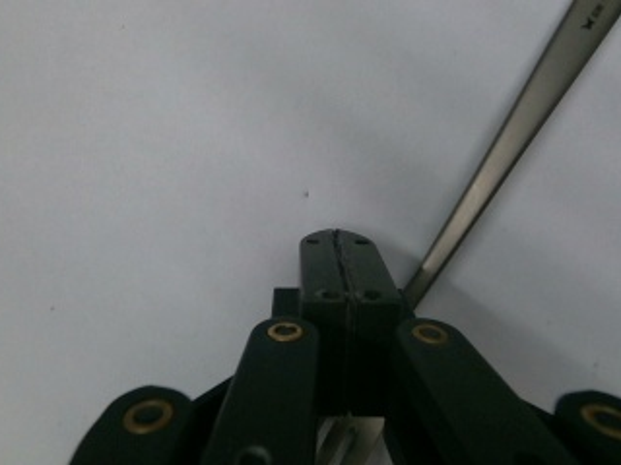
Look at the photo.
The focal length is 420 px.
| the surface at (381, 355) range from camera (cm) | 7.6 |
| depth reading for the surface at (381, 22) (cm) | 12.0 |
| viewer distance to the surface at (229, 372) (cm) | 10.9 |
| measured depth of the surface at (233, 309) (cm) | 11.1 |
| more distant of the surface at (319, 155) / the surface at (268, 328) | surface at (319, 155) |
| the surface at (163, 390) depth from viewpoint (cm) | 5.9 |
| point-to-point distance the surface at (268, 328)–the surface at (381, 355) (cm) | 2.1 |
